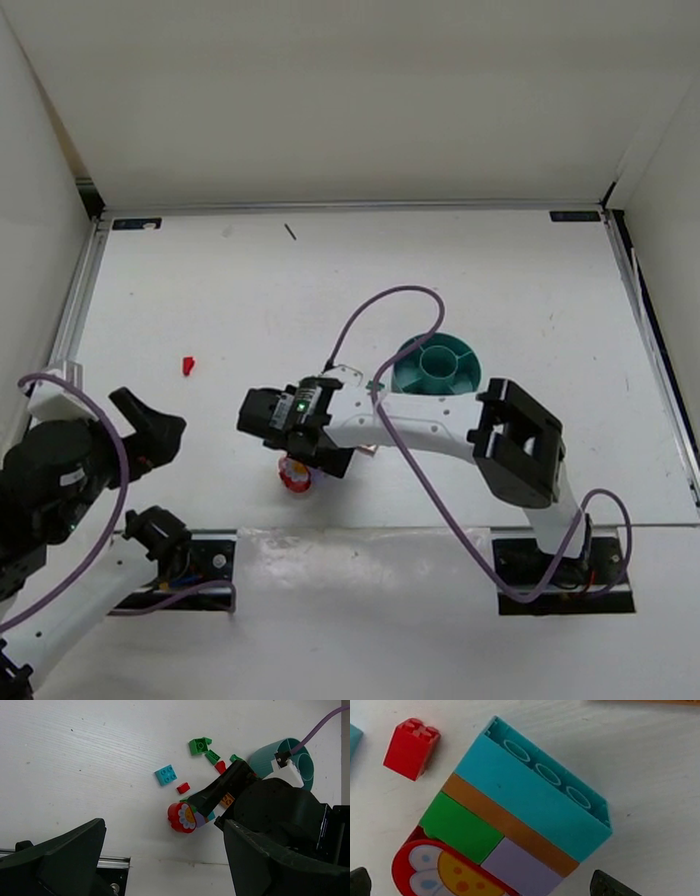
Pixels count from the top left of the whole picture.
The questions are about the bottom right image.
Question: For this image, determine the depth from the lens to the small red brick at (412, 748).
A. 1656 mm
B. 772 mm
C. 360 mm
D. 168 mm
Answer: D.

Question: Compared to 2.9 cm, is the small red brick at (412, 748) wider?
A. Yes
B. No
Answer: B.

